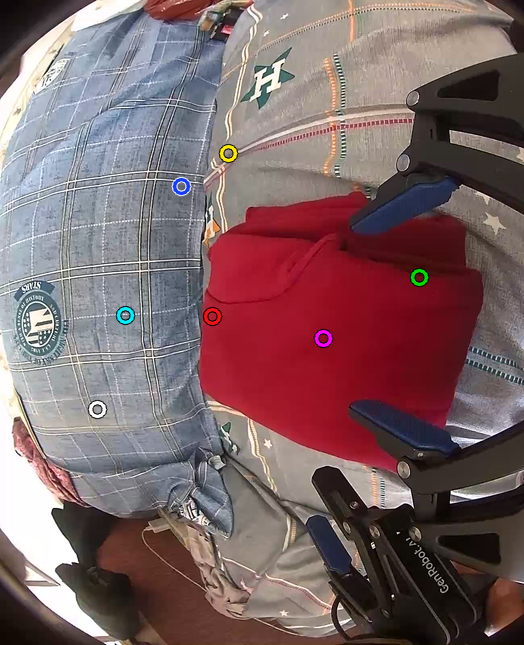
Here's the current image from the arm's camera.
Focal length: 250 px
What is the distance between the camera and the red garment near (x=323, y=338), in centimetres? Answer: 14.6 cm
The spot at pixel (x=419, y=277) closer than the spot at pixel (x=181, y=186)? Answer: Yes
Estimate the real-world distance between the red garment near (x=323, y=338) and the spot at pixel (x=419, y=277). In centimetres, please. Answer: 6.6 cm
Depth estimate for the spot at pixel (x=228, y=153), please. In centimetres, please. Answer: 26.6 cm
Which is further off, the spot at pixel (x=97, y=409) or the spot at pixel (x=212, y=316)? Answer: The spot at pixel (x=97, y=409)
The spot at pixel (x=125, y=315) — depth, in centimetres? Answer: 35.5 cm
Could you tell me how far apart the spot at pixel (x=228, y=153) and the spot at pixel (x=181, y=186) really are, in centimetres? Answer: 13.2 cm
